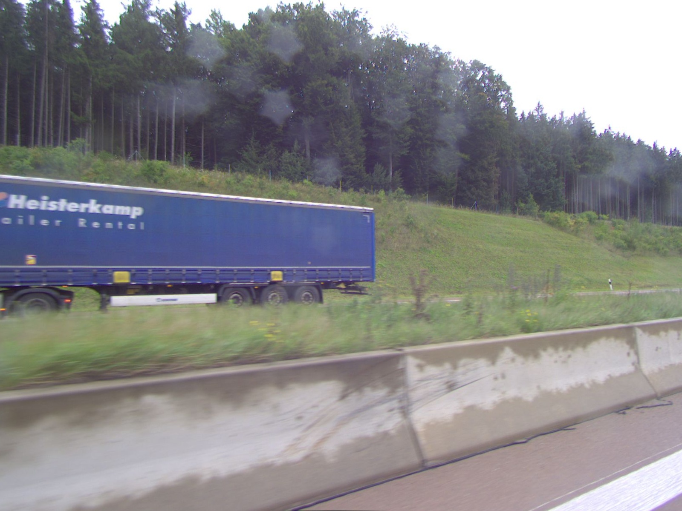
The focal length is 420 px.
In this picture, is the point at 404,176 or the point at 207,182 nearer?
the point at 207,182

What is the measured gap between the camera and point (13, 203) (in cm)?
1122

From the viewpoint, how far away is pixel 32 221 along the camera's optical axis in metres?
11.4

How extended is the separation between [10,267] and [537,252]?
50.9 meters

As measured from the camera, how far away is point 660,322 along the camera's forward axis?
5.45 metres

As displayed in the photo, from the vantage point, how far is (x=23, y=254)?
1128cm

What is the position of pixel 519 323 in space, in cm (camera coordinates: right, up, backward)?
(186, -68, -438)

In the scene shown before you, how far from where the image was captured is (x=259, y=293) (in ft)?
48.5

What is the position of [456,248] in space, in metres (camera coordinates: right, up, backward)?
(12.07, 0.69, -44.01)

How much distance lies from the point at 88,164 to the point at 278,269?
29642mm

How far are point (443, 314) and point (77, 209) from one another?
11532 mm

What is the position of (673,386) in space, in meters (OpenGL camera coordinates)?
(4.10, -1.56, -5.21)

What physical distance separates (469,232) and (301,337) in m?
51.0

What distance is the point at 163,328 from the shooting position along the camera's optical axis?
10.5 feet

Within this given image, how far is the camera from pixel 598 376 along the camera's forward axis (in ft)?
14.9

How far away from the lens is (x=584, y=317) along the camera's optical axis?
4.96 meters

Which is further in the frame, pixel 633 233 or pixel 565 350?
pixel 633 233

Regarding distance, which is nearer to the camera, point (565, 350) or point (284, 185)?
point (565, 350)

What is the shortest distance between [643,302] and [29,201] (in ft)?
47.2

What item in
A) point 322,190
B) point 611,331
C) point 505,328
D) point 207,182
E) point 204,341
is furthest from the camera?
point 322,190

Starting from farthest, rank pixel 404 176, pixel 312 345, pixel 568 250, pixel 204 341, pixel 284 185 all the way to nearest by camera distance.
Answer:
pixel 404 176
pixel 568 250
pixel 284 185
pixel 312 345
pixel 204 341

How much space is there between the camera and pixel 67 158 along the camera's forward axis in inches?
1277

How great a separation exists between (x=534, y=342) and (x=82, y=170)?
122 ft
